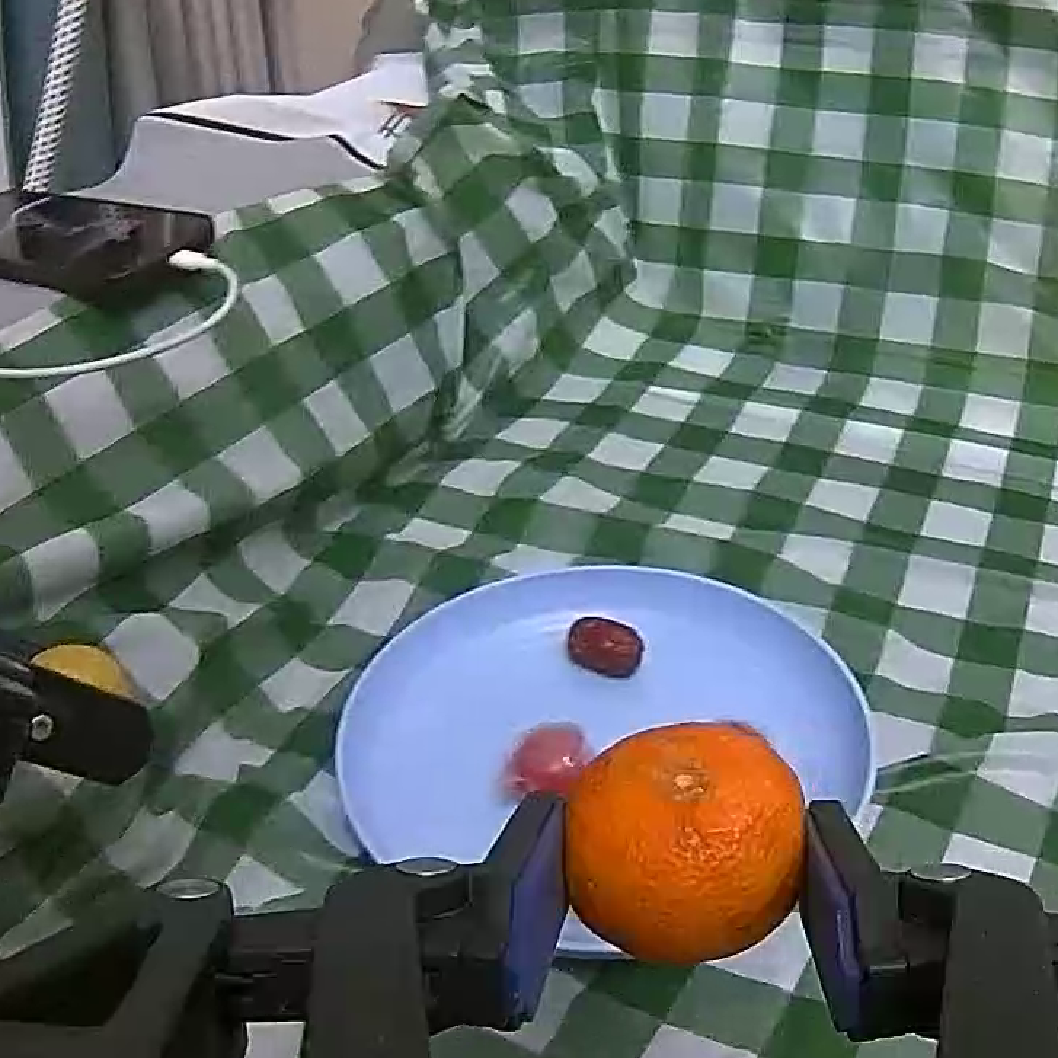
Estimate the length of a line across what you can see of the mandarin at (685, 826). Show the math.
Actual size ≈ 3.1 cm
Edge pixels: (685, 724), (685, 967)
Size in the image = 967 - 724 = 243 px
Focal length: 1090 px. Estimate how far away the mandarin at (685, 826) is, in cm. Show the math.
Distance = focal length * actual size / size in the image = 1090 * 3.1 / 243 = 13.9 cm
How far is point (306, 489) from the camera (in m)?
0.476
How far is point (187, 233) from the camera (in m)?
0.436
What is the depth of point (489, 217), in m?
0.589
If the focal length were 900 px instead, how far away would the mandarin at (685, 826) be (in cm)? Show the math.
Distance = focal length * actual size / size in the image = 900 * 3.1 / 243 = 11.5 cm
